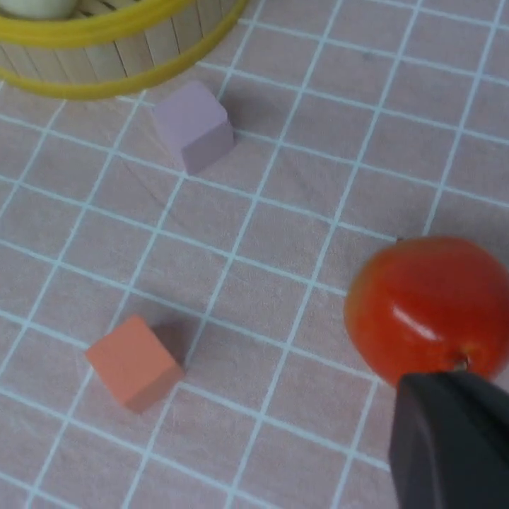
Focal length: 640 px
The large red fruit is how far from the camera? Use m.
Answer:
Roughly 0.276m
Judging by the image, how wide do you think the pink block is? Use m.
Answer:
Roughly 0.040m
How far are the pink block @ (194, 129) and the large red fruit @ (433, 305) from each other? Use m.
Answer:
Roughly 0.165m
